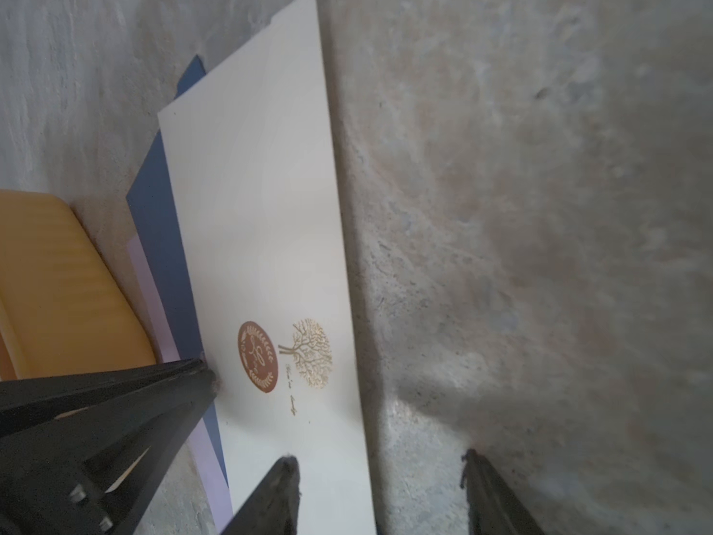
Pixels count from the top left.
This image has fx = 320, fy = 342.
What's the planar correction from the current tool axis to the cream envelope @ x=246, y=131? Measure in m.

Left 0.053 m, up 0.081 m.

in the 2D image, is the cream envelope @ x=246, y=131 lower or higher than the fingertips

Higher.

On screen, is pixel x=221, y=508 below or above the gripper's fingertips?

Below.

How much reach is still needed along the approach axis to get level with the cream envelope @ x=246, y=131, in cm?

~7.6 cm.

